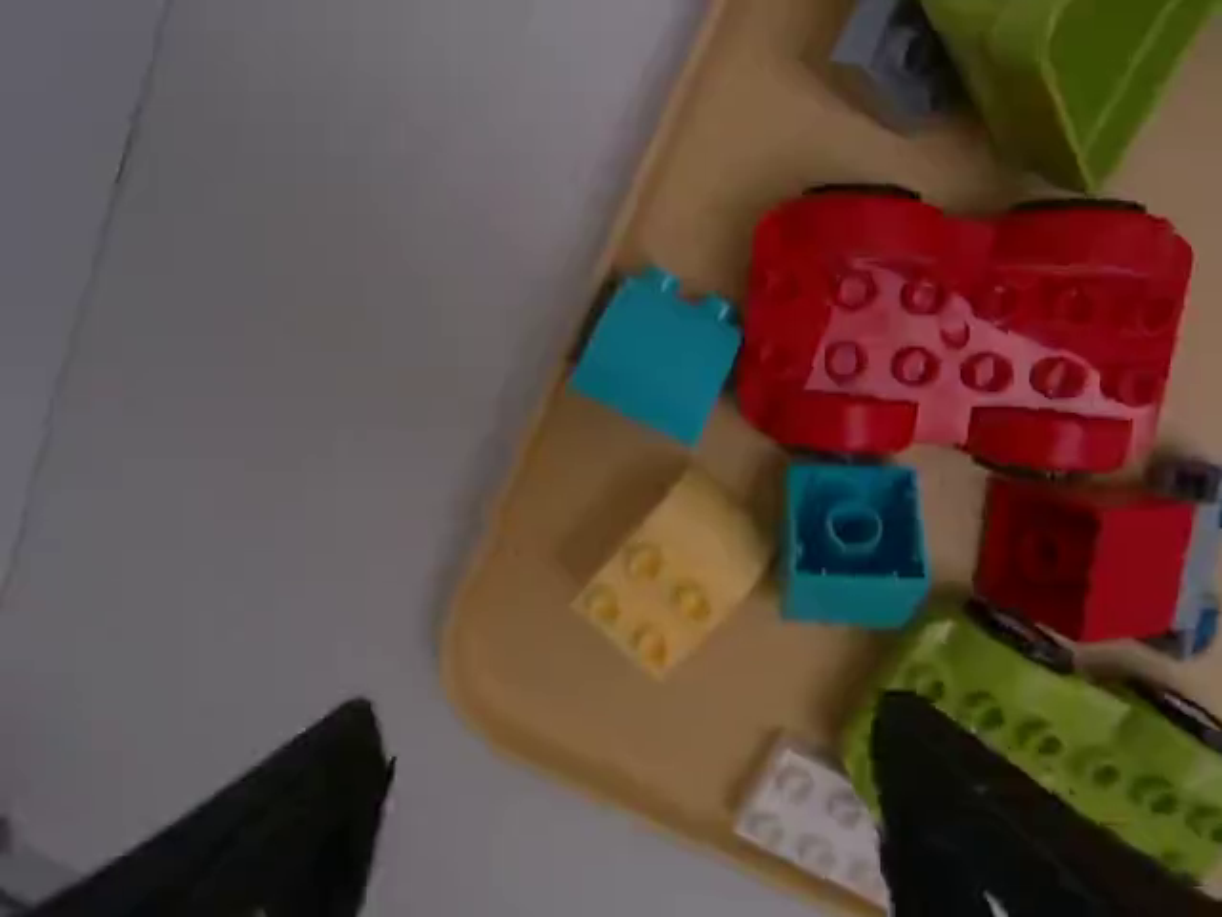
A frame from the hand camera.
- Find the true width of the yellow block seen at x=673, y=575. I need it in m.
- Close to 0.033 m.
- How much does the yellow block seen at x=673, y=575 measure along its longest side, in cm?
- I make the yellow block seen at x=673, y=575 about 4.9 cm.
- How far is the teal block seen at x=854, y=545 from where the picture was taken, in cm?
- 18.1 cm.
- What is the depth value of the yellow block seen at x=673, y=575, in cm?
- Around 19.4 cm.
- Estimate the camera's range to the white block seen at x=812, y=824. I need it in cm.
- About 21.5 cm from the camera.
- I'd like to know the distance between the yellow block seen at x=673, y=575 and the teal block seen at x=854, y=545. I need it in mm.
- Estimated: 46 mm.
